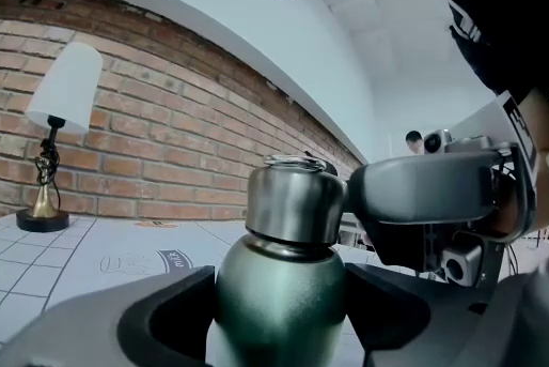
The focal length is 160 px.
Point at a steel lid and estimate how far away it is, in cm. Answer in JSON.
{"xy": [296, 202], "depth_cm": 7.2}
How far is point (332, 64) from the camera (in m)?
1.05
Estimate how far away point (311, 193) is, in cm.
7.2
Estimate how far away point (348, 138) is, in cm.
128.6
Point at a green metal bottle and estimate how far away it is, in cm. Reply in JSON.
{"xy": [281, 311], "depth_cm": 6.2}
